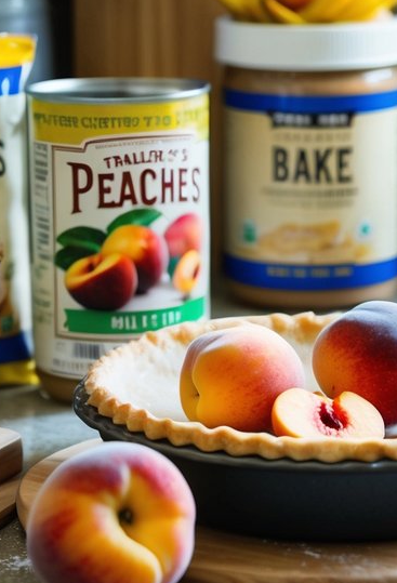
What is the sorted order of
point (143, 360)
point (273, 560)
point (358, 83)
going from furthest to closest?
point (358, 83) > point (143, 360) > point (273, 560)

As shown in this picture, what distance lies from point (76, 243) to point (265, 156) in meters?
0.31

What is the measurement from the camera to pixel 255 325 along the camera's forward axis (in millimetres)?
1056

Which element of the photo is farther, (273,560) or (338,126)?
(338,126)

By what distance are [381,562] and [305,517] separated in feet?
0.17

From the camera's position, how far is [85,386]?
998 mm

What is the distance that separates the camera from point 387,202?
1.43 m

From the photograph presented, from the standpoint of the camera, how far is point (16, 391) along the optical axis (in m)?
1.27

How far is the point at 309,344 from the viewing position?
111cm

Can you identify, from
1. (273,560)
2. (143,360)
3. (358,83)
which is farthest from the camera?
(358,83)

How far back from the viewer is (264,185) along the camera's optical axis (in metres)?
1.41

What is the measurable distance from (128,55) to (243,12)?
0.77ft

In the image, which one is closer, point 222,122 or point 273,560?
point 273,560

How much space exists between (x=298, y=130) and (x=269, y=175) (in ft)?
0.18

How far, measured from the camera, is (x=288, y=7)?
4.58ft

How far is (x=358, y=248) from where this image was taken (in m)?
1.42

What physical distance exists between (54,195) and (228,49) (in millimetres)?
337

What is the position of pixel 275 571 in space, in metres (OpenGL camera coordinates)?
(0.04, -0.16, -0.86)

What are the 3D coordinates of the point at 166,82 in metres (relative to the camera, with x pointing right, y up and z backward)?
(-0.03, 0.19, -1.31)

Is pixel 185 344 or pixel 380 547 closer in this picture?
pixel 380 547

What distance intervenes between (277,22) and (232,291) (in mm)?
282

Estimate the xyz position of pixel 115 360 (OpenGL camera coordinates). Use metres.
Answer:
(-0.06, -0.05, -1.02)

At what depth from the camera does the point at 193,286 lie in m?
1.19
